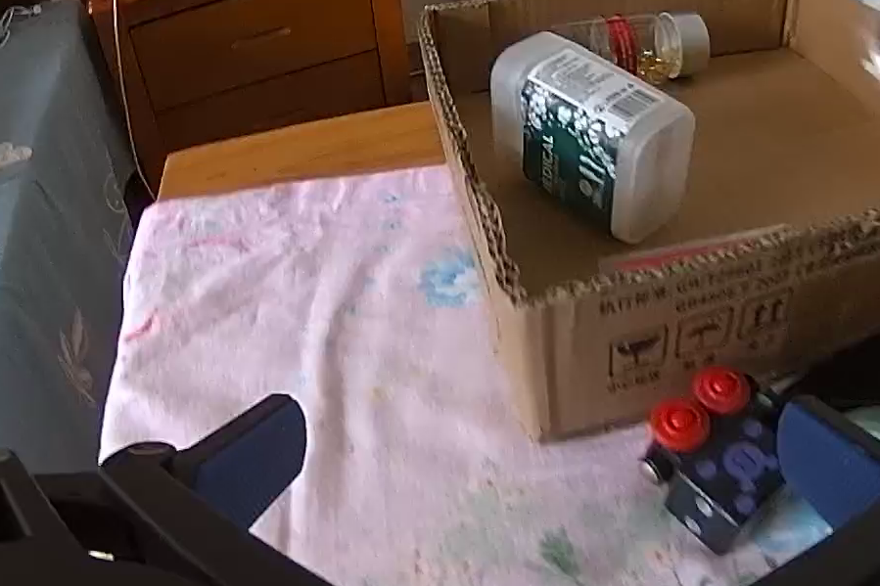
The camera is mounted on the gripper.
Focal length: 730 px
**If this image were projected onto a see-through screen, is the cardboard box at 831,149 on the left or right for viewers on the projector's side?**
right

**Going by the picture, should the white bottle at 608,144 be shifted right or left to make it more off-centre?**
right

